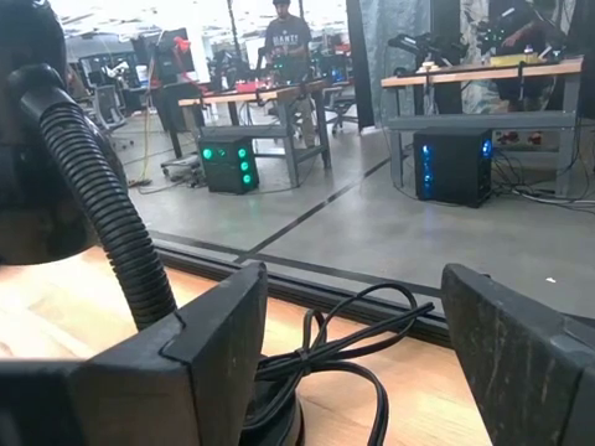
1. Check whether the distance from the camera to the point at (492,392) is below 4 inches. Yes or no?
yes
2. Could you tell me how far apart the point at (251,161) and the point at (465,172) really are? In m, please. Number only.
1.579
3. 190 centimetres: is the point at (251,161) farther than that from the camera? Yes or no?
yes
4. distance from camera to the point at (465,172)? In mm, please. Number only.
2307
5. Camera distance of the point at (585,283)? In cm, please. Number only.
151.7
